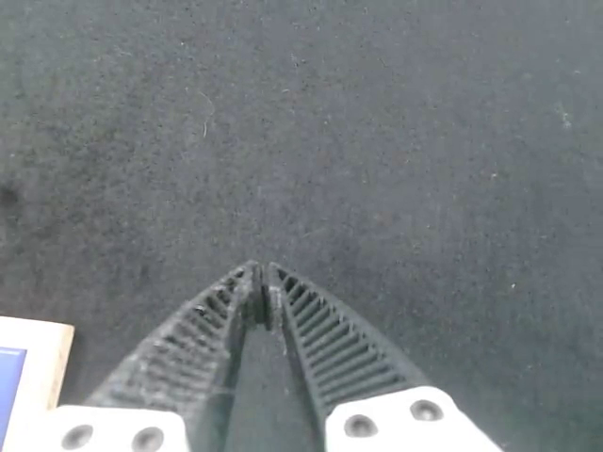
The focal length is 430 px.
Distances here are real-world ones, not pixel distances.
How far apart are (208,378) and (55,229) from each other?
0.375ft

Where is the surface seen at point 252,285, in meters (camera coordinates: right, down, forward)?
(-0.012, 0.018, 0.120)

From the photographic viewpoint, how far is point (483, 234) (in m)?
0.182

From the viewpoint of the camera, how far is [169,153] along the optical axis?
0.586 ft

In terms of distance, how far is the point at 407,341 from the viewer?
166mm

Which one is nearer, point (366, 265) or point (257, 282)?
point (257, 282)

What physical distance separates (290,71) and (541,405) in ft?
0.564

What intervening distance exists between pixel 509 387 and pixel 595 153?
0.116 metres

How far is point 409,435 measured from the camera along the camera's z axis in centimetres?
7.2

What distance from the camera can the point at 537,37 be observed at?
0.706ft

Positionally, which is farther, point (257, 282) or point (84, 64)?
point (84, 64)

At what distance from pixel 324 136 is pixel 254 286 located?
0.091 m

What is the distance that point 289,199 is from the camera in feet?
0.584

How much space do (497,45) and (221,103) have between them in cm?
13.8

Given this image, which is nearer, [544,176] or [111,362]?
[111,362]

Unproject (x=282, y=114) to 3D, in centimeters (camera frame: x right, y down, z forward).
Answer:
(-0.6, -4.7, 18.9)

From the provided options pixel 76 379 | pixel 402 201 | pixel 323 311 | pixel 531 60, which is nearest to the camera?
pixel 323 311

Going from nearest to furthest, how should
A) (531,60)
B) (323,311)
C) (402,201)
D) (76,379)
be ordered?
1. (323,311)
2. (76,379)
3. (402,201)
4. (531,60)

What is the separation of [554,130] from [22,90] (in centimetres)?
23.7

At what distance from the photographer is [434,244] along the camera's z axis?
179 mm

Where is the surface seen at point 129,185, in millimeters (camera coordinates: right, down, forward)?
(-67, -14, 173)

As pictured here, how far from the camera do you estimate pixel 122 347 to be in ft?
0.513

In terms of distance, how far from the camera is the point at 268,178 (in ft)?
0.590
